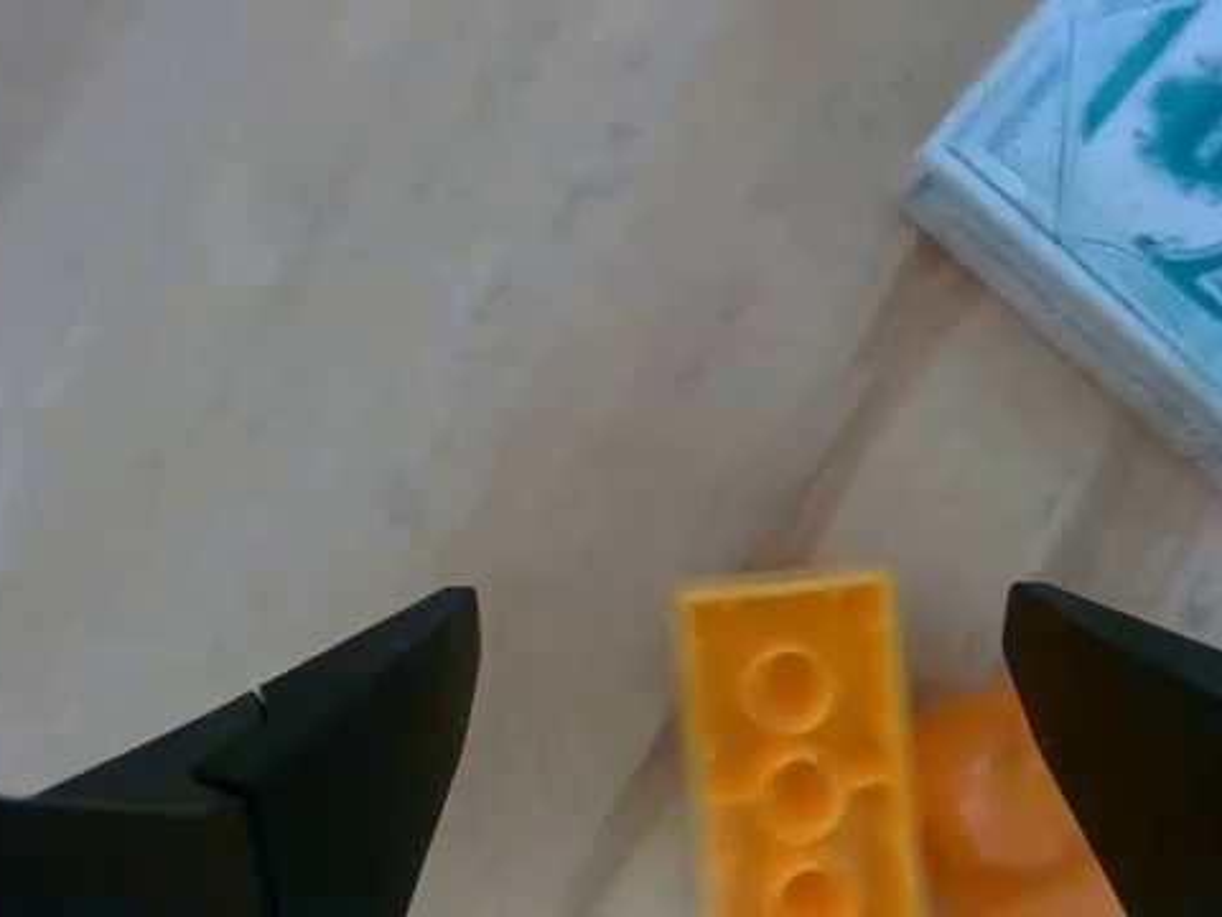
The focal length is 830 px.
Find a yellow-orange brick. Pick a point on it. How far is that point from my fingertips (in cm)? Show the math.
Where the fingertips would meet: at (737, 611), depth ≈ 11.0 cm
Yellow-orange brick: at (795, 739), depth ≈ 12.2 cm
Forward = object depth − fingertip depth = 12.2 − 11.0 = 1.2 cm
Right of the fingertips ≈ 1.0 cm
Down from the fingertips ≈ 2.1 cm
Straight-line distance = √(forward² + right² + down²) = √(1.2² + 1.0² + 2.1²) = 2.6 cm
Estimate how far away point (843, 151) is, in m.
0.146
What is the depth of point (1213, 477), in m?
0.145
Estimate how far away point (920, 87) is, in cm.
14.7
